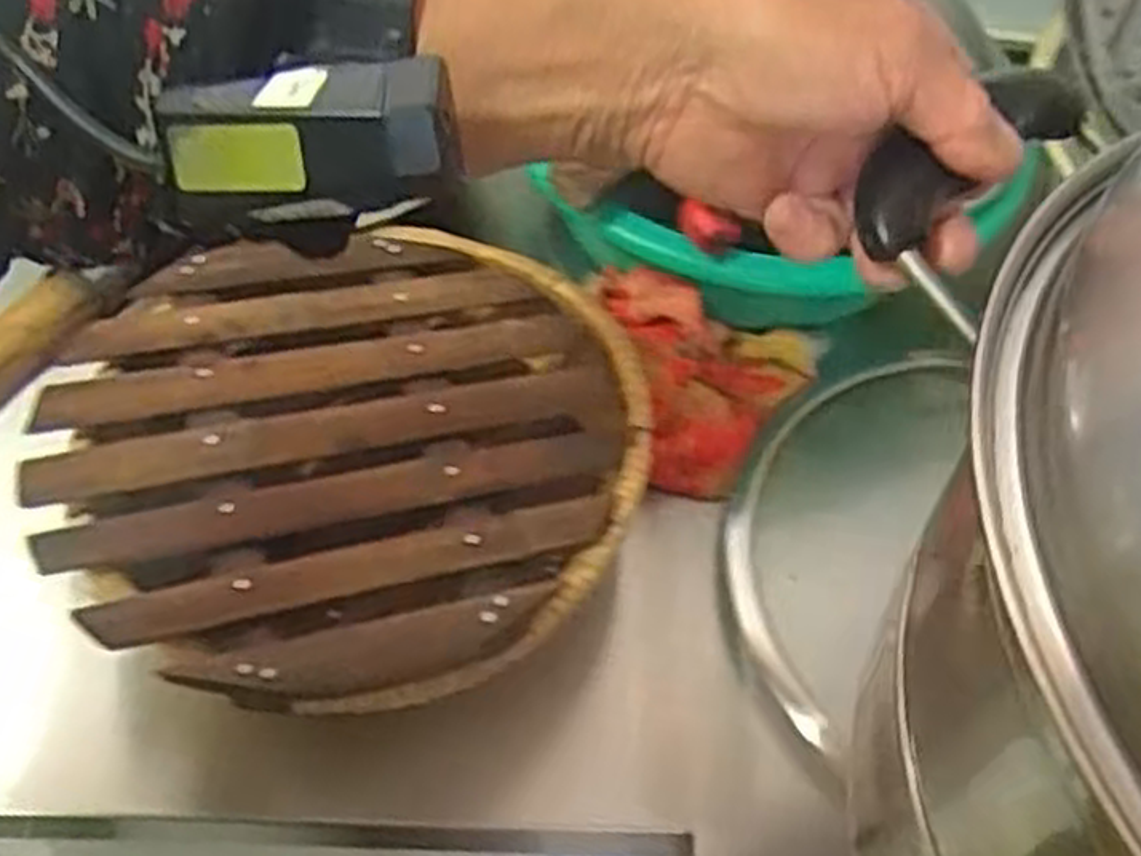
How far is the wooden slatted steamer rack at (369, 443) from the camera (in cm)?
57.3
